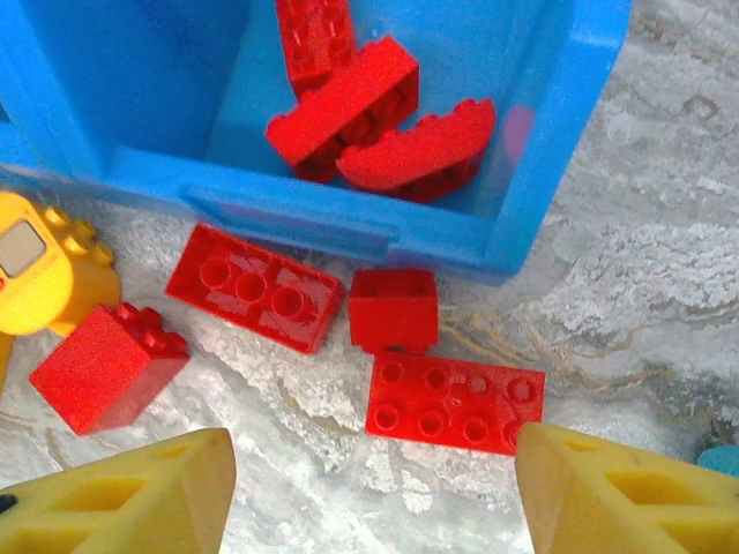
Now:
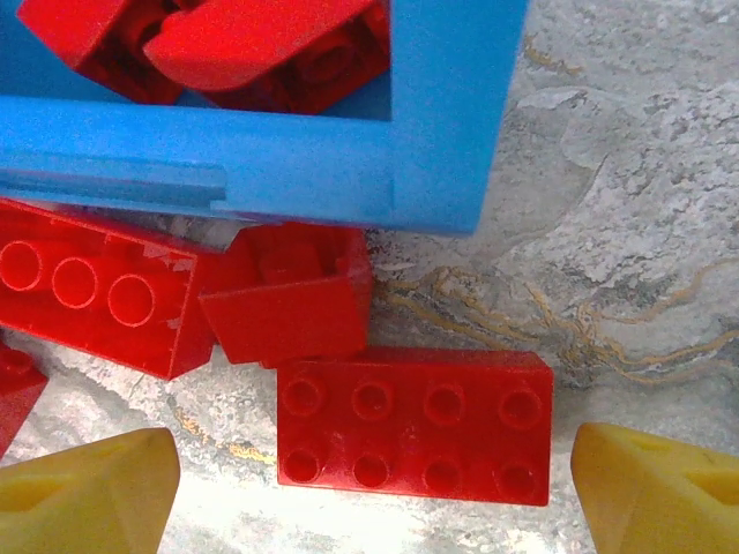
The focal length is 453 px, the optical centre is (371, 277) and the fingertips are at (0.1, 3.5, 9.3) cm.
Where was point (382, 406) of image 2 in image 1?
[441, 384]
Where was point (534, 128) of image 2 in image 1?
[538, 235]
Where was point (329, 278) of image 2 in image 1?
[426, 298]
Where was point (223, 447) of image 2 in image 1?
[312, 419]
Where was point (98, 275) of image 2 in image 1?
[268, 285]
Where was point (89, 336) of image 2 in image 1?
[253, 321]
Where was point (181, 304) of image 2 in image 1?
[321, 308]
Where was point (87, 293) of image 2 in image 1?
[258, 295]
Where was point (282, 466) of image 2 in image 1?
[374, 417]
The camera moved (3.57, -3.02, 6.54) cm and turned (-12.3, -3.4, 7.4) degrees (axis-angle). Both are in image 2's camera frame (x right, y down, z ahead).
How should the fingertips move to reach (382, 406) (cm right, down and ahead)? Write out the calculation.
Match in image 1: (441, 384)
Lens distortion: small
Without the rotation = (441, 384) rotated by (12.3, 3.4, -7.4) degrees = (474, 274)
Shift in y = 274 − 406 = -132 px
Pixels from centre = 274 − 277 = -3 px
Depth = (focal length × move down − pixels from centre × move ahead) ÷ shift = (453 × (-3.02) − (-3) × 6.54) ÷ (-132) = (-1368.06 − (-19.62)) ÷ (-132) = -1348.44 ÷ (-132) = 10.2 cm
Right of the camera = (x − centre x) × depth ÷ focal length = (382 − 371) × 10.2 ÷ 453 = 0.2 cm
Down from the camera = (y − centre y) × depth ÷ focal length = (406 − 277) × 10.2 ÷ 453 = 2.9 cm
Offset = (right, down, depth) − fingertips = (0.2, 2.9, 10.2) − (0.1, 3.5, 9.3) = (0.1, -0.6, 0.9) cm
Between the fingers? maybe
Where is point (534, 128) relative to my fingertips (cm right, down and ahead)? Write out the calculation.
Match in image 1: (538, 235)
Lens distortion: small
Without the rotation = (538, 235) rotated by (12.3, 3.4, -7.4) degrees = (565, 106)
Shift in x = 565 − 534 = 31 px
Pixels from centre = 565 − 371 = 194 px
Depth = (focal length × move right − pixels from centre × move ahead) ÷ shift = (453 × 3.57 − 194 × 6.54) ÷ 31 = (1617.21 − 1268.76) ÷ 31 = 348.45 ÷ 31 = 11.2 cm
Right of the camera = (x − centre x) × depth ÷ focal length = (534 − 371) × 11.2 ÷ 453 = 4.0 cm
Down from the camera = (y − centre y) × depth ÷ focal length = (128 − 277) × 11.2 ÷ 453 = -3.7 cm
Offset = (right, down, depth) − fingertips = (4.0, -3.7, 11.2) − (0.1, 3.5, 9.3) = (3.9, -7.2, 1.9) cm
Between the fingers? no
